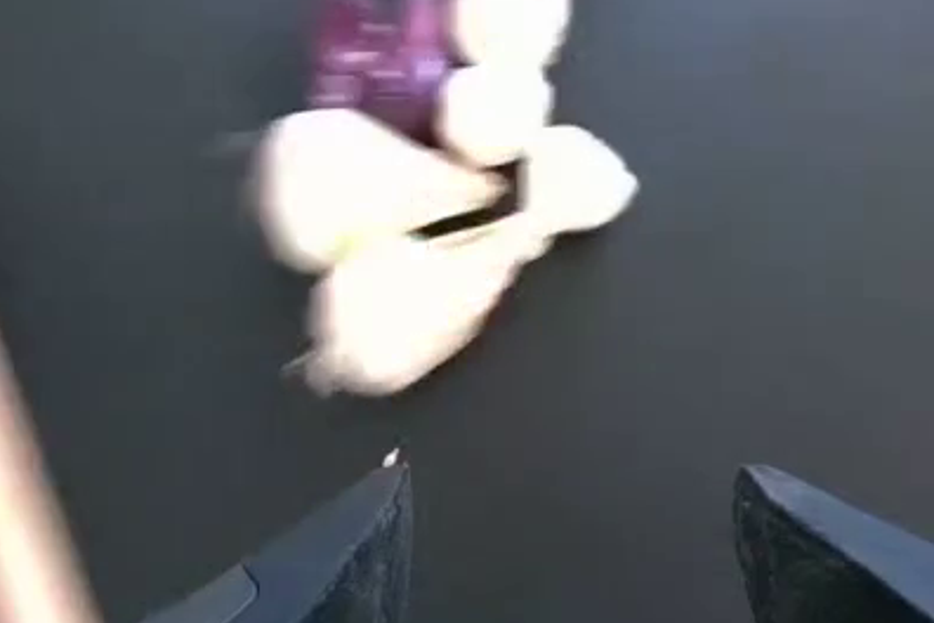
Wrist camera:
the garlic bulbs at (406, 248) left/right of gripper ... left
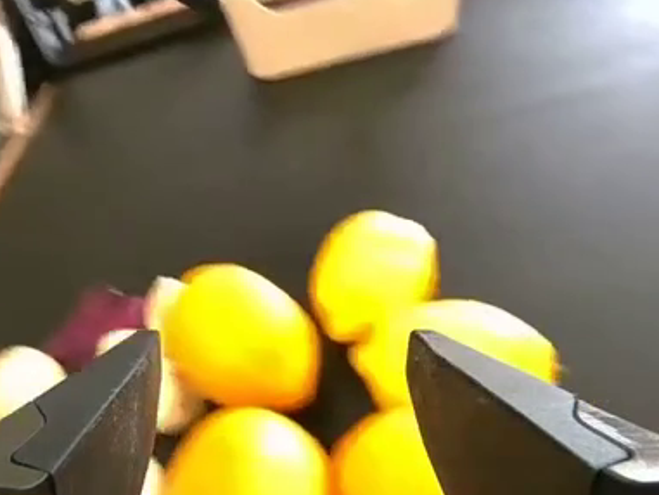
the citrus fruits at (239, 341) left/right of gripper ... left
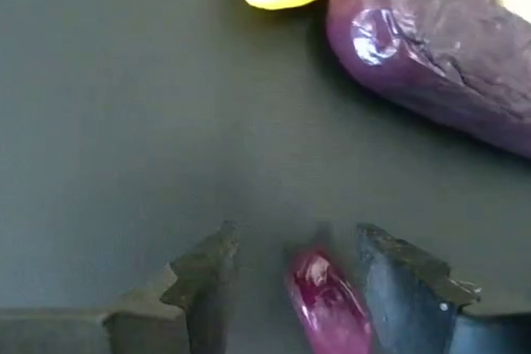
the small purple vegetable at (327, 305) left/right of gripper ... right
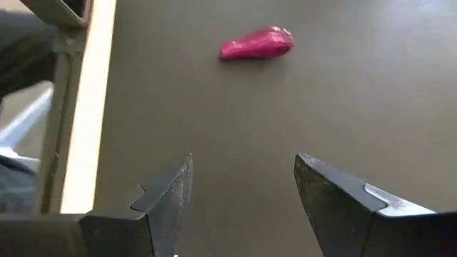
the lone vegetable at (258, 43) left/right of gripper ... right
